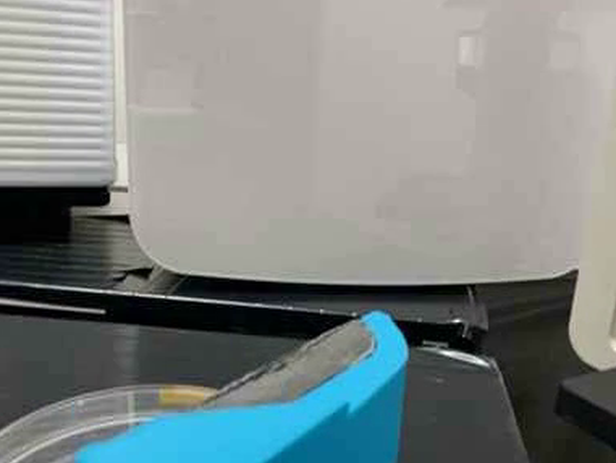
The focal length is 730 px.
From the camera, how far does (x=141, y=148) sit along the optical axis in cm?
37.6

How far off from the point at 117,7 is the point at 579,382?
1.257 ft

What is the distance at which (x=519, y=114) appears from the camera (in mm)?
398

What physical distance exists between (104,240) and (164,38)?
22.3 centimetres

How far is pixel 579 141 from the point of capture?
1.338 ft

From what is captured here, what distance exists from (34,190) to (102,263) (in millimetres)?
86

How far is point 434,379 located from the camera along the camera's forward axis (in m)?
0.299

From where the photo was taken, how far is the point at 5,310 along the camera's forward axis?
0.410 m

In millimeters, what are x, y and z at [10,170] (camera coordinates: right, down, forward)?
(-199, -40, 489)

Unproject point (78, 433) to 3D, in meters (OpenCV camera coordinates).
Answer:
(-0.066, 0.058, 0.210)

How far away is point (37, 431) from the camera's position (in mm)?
204

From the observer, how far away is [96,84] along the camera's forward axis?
19.61 inches

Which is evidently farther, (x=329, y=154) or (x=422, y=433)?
(x=329, y=154)

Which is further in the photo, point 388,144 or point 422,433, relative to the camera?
point 388,144

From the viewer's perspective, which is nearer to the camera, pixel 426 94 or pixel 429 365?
pixel 429 365

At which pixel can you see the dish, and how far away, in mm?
[49,426], 206 mm

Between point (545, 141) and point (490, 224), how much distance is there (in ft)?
0.178

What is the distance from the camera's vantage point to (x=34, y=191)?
0.512m
